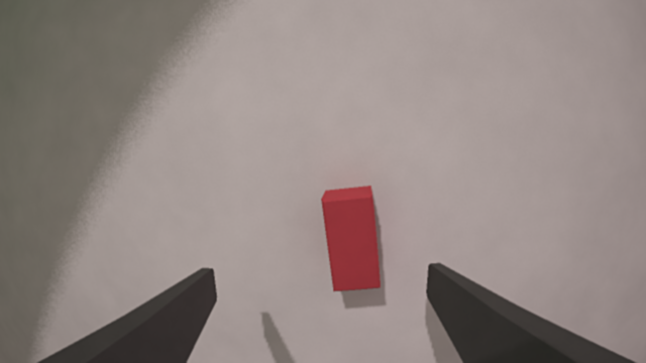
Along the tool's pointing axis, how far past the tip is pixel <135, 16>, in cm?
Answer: 4.3 centimetres along the approach axis.
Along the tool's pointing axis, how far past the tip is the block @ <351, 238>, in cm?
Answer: 1.4 centimetres along the approach axis.
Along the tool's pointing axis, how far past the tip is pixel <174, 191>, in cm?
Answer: 4.8 centimetres along the approach axis.
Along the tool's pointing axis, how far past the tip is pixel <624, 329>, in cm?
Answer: 1.6 centimetres along the approach axis.
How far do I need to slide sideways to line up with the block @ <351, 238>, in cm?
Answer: Something like 1.5 centimetres right.
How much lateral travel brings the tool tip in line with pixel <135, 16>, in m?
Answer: Around 0.119 metres left.
